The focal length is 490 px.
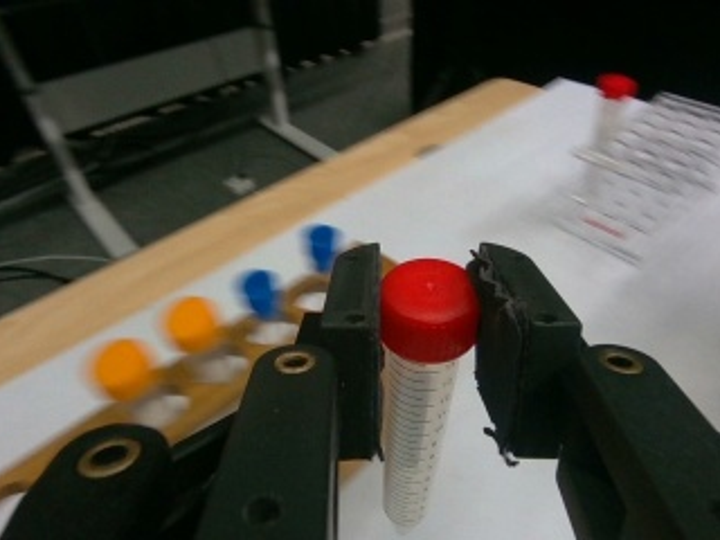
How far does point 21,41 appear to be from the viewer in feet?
5.19

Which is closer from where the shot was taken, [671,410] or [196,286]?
[671,410]

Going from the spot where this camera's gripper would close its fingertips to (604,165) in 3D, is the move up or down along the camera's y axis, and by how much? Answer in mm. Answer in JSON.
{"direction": "up", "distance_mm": 87}

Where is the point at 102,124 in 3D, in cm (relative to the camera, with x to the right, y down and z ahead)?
(-101.5, -57.3, 196.8)

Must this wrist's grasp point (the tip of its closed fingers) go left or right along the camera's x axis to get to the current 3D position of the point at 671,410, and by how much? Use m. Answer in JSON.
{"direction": "right", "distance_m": 0.024}

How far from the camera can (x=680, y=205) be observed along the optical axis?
0.43m

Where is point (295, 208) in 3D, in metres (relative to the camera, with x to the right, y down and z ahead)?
(-0.064, -0.063, 0.499)

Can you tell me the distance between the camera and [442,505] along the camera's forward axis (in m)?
0.25

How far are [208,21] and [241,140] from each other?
0.49 metres

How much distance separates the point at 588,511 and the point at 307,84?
2.44 metres

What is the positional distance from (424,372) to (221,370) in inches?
5.40

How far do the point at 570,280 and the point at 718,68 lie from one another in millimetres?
844

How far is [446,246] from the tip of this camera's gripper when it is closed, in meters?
0.30

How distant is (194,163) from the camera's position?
1.81 m

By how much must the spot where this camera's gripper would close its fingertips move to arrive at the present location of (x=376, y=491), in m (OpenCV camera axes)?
(-0.006, 0.111, 0.147)

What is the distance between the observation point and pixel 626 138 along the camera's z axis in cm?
39.0

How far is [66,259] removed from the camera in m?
1.43

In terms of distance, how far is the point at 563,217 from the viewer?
1.386 ft

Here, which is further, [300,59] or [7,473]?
[300,59]

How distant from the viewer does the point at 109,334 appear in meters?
0.36

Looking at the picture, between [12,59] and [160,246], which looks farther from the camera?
[12,59]

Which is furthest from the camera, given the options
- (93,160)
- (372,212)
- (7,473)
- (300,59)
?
(300,59)

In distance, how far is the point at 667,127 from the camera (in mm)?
398

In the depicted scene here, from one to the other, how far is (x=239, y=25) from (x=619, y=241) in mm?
1701

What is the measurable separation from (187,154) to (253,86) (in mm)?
611

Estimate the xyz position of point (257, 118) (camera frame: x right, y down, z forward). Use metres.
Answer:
(-0.416, -0.620, 2.016)

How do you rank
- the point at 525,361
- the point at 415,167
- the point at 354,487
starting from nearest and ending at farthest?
the point at 525,361
the point at 354,487
the point at 415,167
